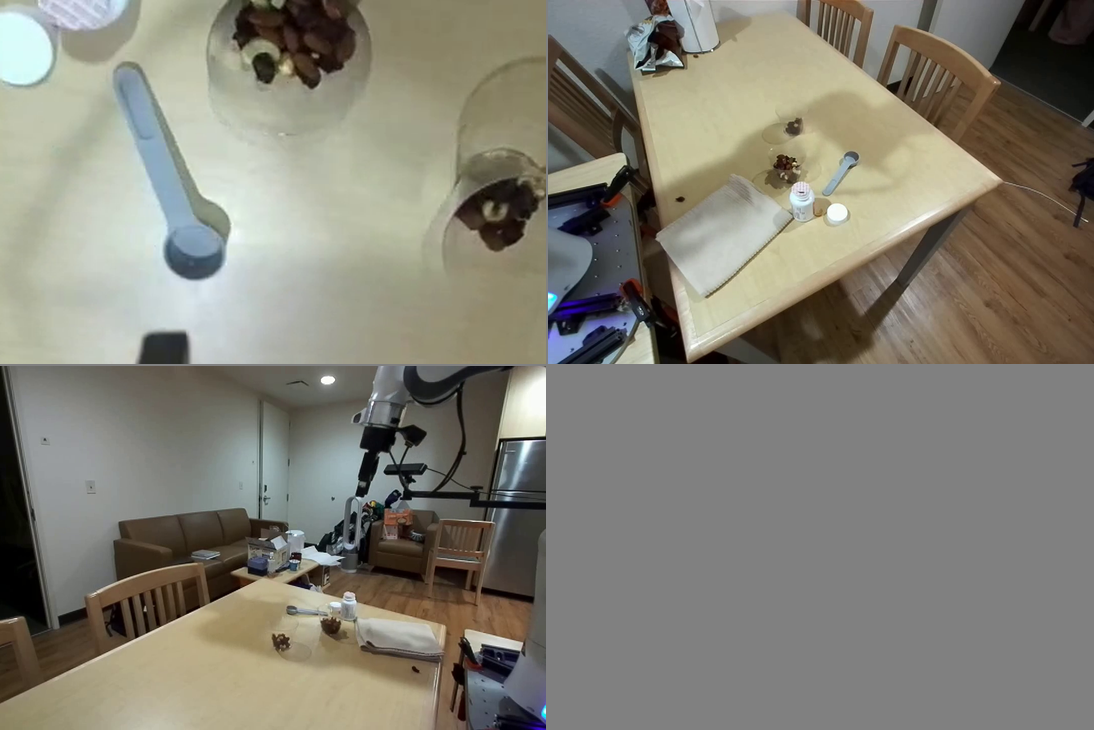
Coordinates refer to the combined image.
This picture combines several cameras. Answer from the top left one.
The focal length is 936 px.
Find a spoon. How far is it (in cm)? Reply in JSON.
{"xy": [156, 150], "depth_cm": 58.7}
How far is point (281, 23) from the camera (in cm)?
52.2
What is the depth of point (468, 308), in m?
0.655
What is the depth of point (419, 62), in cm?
56.3
